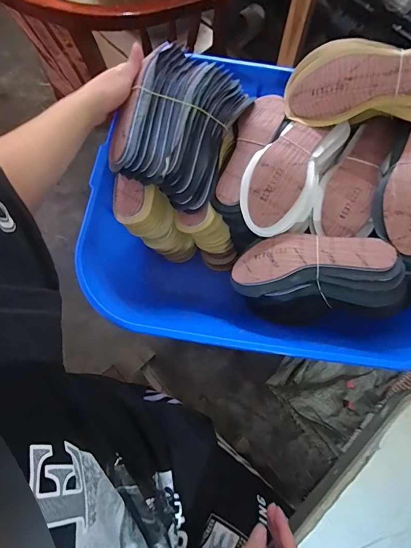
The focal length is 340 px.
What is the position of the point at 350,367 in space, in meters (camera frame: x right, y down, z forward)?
(0.488, 0.316, 1.173)

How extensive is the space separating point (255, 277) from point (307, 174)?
6.74 inches

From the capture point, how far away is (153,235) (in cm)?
59.6

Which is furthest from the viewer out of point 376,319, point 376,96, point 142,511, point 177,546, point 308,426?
point 308,426

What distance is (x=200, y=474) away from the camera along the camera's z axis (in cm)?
46.8

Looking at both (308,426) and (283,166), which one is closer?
(283,166)

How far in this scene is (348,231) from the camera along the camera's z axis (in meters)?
0.540

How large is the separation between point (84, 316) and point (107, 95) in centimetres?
86.6

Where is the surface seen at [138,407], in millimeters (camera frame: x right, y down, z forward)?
(-94, 186, 480)

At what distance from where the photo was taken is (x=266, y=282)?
52.0cm

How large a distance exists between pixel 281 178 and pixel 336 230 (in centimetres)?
12.1

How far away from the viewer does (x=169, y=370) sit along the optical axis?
3.701ft

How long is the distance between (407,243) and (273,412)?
835mm

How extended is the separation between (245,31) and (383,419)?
1.623 metres

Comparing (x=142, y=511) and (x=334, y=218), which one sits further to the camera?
(x=334, y=218)

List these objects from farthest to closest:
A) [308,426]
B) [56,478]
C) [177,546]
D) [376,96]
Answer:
[308,426] → [376,96] → [177,546] → [56,478]

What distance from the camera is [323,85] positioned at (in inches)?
20.44

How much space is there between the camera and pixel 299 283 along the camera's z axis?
1.722 ft

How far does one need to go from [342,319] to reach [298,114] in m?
0.355

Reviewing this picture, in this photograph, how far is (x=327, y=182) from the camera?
550 millimetres

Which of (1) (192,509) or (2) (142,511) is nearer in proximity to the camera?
(2) (142,511)

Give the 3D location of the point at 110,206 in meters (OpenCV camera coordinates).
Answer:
(-0.159, -0.113, 0.573)

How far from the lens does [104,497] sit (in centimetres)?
26.6
